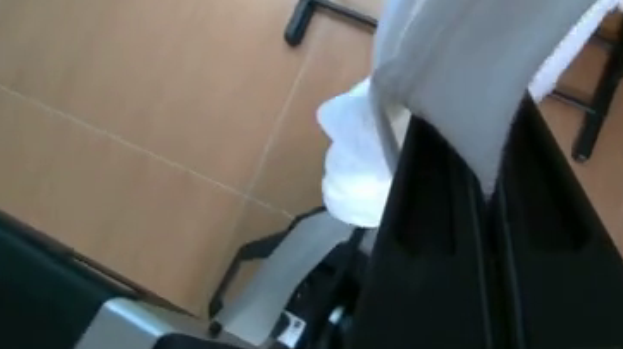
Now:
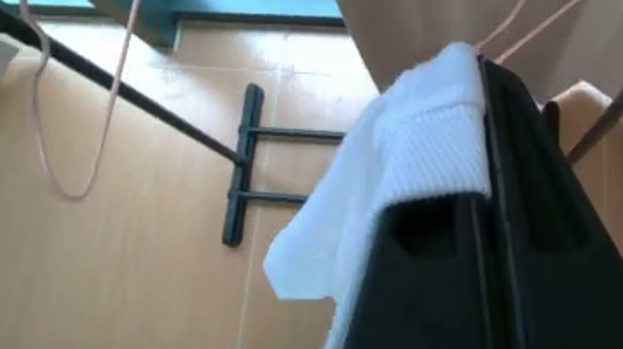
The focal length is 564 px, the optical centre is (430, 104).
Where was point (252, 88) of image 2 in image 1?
out of view
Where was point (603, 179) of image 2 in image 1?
out of view
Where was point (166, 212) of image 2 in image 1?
out of view
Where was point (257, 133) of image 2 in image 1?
out of view
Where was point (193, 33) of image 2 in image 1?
out of view
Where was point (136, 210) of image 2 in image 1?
out of view
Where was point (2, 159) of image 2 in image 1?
out of view
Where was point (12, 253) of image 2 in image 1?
out of view
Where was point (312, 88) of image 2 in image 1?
out of view
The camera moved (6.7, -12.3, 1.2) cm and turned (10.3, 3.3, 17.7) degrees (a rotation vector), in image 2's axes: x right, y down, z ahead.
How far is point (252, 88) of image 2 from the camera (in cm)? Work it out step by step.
In image 1: out of view, so can't triangulate
Estimated depth ≈ 143.8 cm
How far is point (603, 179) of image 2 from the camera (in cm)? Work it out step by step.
In image 1: out of view, so can't triangulate
Estimated depth ≈ 137.0 cm
